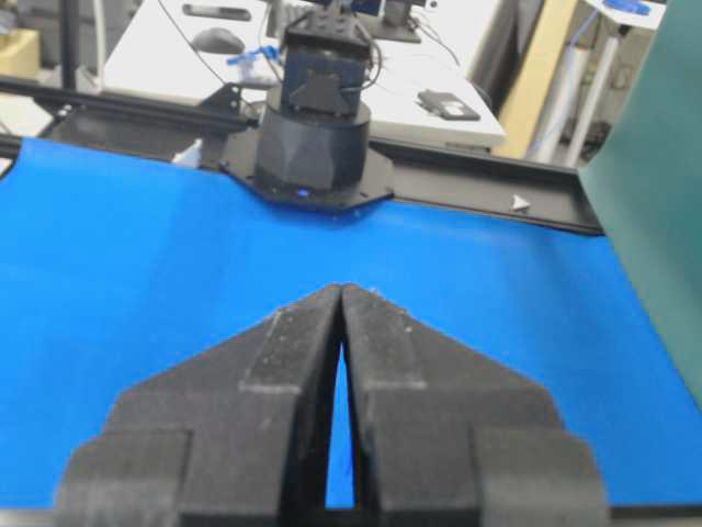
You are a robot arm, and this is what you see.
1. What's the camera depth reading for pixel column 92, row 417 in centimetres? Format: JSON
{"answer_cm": 47.7}
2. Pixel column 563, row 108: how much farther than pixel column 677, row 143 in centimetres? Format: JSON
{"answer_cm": 202.8}
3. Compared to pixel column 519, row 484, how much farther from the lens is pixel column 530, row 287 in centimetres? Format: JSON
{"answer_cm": 64.9}
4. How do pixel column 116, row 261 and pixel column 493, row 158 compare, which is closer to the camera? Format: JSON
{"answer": "pixel column 116, row 261"}
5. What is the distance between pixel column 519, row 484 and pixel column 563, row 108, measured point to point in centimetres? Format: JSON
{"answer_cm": 283.2}
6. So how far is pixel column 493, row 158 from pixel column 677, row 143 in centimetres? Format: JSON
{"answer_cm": 30.9}
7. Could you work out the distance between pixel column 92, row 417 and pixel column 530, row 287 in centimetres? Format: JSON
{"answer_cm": 44.4}
